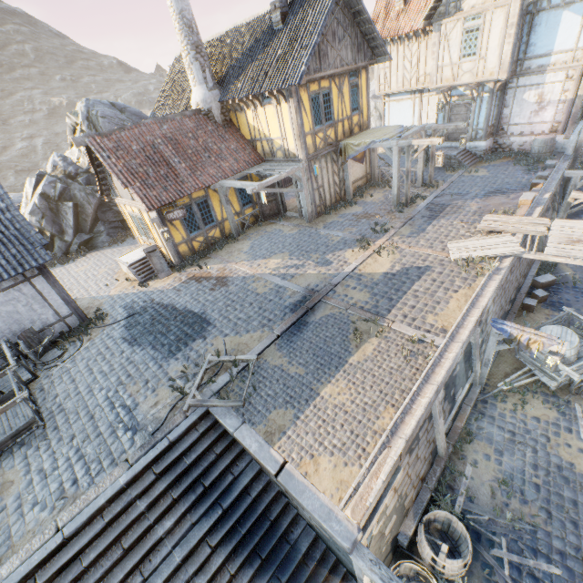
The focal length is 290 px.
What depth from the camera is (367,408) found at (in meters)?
6.42

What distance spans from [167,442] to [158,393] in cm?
158

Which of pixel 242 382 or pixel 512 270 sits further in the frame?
pixel 512 270

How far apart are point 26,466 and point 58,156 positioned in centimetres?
1880

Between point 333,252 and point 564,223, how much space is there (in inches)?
314

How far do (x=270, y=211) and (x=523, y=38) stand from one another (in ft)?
50.2

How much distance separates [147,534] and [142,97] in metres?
84.2

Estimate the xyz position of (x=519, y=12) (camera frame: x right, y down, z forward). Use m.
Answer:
(10.64, -13.02, 13.59)

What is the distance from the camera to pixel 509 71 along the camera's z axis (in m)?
14.9

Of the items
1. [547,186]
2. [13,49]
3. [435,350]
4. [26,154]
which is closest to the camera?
[435,350]

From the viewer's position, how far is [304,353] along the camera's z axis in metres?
8.04

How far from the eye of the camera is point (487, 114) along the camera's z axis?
16328mm

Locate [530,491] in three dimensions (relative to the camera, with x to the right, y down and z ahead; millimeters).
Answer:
(5983, 5003, 7293)

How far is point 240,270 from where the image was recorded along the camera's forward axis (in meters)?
12.5

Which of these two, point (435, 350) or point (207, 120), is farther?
point (207, 120)

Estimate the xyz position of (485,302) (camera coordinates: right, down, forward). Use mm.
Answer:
(5405, 316, 8102)

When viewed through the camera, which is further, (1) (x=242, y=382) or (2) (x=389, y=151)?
(2) (x=389, y=151)

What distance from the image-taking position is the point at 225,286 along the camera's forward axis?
458 inches

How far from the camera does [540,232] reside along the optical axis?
9.91 metres

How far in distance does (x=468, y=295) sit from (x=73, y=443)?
11240 millimetres

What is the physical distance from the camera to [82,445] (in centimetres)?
703

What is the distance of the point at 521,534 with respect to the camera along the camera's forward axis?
6.71 m

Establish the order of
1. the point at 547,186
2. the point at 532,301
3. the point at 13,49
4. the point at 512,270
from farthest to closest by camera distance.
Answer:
the point at 13,49
the point at 547,186
the point at 532,301
the point at 512,270
